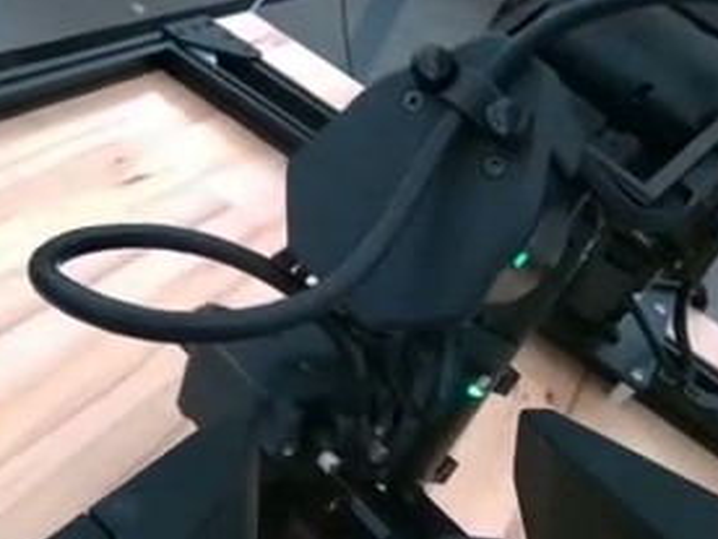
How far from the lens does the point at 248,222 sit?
0.549 meters

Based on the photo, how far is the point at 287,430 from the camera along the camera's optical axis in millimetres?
236

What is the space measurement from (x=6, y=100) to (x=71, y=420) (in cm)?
24.0

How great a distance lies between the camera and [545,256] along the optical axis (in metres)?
0.232

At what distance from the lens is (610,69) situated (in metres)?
0.258

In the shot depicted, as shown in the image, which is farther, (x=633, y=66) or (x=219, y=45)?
(x=219, y=45)

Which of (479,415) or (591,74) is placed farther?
(479,415)

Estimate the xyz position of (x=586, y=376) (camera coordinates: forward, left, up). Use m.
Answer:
(0.585, -0.156, -0.074)

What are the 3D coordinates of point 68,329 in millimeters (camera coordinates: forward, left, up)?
(413, 145, -30)

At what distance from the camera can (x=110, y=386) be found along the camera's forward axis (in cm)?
39.7

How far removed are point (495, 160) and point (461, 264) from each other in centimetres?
2.7

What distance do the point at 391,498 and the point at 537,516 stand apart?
7.69 inches

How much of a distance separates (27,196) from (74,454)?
0.589ft

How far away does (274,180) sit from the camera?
0.603m

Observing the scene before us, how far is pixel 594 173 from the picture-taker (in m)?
0.244

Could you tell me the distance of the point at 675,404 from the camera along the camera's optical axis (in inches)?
23.01

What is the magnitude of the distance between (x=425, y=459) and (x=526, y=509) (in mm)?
190

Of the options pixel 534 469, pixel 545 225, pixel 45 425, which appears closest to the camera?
pixel 534 469

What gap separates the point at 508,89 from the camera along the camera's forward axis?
0.703ft

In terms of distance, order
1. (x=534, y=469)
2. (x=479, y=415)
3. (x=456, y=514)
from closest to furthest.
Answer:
(x=534, y=469)
(x=456, y=514)
(x=479, y=415)

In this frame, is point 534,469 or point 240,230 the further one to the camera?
point 240,230

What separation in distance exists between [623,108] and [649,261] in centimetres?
31.8

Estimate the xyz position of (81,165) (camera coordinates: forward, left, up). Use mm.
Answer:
(518, 172, 64)
